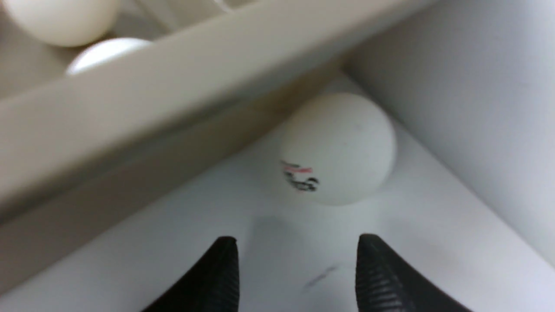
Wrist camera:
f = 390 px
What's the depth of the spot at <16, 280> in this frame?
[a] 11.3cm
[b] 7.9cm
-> a
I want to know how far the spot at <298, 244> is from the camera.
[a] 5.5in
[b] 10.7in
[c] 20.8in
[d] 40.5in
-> a
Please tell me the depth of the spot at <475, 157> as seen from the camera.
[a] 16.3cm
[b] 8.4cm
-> a
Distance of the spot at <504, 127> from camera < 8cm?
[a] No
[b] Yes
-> a
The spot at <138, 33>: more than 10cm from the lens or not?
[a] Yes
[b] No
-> a
